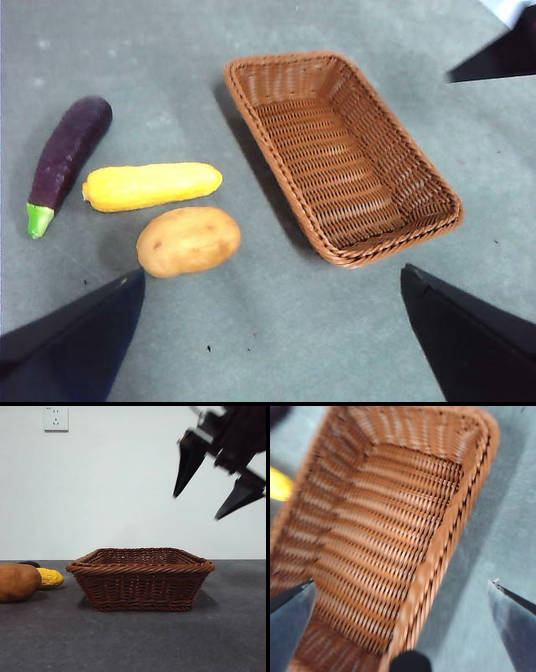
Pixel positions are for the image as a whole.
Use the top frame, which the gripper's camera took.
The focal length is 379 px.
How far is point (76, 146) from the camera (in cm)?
37.5
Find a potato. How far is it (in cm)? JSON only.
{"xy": [188, 241], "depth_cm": 32.7}
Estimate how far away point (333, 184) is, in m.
0.468
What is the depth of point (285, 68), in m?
0.498
